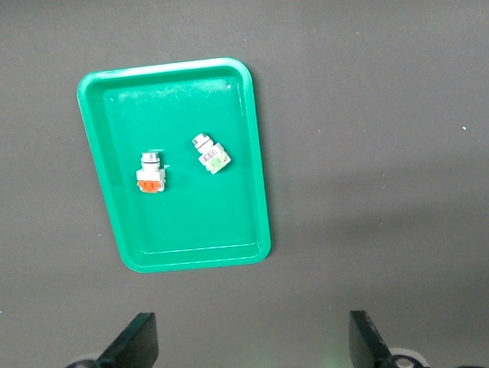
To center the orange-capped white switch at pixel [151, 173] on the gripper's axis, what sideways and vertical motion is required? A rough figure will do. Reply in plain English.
The in-plane displacement from the gripper axis to the orange-capped white switch at pixel [151, 173] amounts to 7 inches to the left and 3 inches up.
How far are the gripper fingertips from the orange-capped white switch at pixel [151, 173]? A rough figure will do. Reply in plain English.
The separation between the fingertips and the orange-capped white switch at pixel [151, 173] measures 17 inches.
